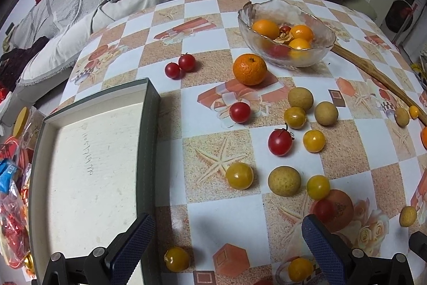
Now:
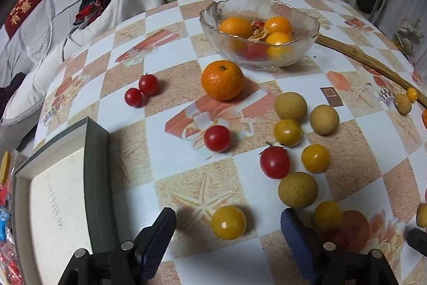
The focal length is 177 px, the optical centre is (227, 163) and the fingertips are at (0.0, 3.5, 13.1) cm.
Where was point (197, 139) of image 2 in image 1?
[223, 111]
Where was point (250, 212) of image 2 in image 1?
[256, 172]
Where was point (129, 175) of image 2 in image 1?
[161, 131]
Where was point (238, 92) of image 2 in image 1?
[260, 81]
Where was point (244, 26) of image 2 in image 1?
[273, 28]
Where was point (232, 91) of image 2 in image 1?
[256, 79]
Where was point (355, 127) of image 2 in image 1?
[352, 126]
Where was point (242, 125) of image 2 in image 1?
[260, 107]
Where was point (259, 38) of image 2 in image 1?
[284, 41]
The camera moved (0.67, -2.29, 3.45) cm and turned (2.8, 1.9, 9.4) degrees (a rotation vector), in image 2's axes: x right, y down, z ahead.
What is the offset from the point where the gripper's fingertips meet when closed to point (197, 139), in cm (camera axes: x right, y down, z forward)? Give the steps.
Match in image 1: (223, 111)
Lens distortion: too large to triangulate
Depth ≈ 14.3 cm
Right of the camera = (x - centre x) · depth / focal length = (197 - 227) · 14.3 / 177 = -2.4 cm
Down from the camera = (y - centre y) · depth / focal length = (139 - 163) · 14.3 / 177 = -1.9 cm
From the fingertips = (right, down, depth) - fingertips = (-2.4, -1.9, 14.3) - (0.0, 3.5, 13.1) = (-2.4, -5.4, 1.2) cm
Would closing now pinch that exact spot? no
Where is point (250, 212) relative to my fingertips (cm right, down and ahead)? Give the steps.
Match in image 1: (256, 172)
Lens distortion: small
Corrected for the turn = (256, 172) rotated by (-2.8, -1.9, -9.4) degrees = (252, 176)
Parallax in y = 176 - 212 = -36 px
Pixels from centre = 176 - 163 = 13 px
Depth = (focal length · move down - pixels from centre · move ahead) / parallax = (177 · (-2.29) - 13 · 3.45) / (-36) = (-405.33 - 44.85) / (-36) = -450.18 / (-36) = 12.5 cm
Right of the camera ≈ 1.7 cm
Down from the camera ≈ 3.6 cm
From the fingertips = (right, down, depth) - fingertips = (1.7, 3.6, 12.5) - (0.0, 3.5, 13.1) = (1.7, 0.1, -0.6) cm
Would closing now pinch that exact spot? yes
